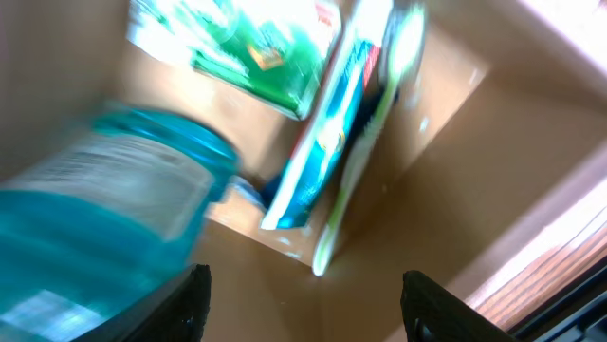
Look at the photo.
(1) You're looking through the wrist camera. How would you move to aim straight at the toothbrush at pixel (405, 32) in inches?
Solution: right 2.2 / up 2.6
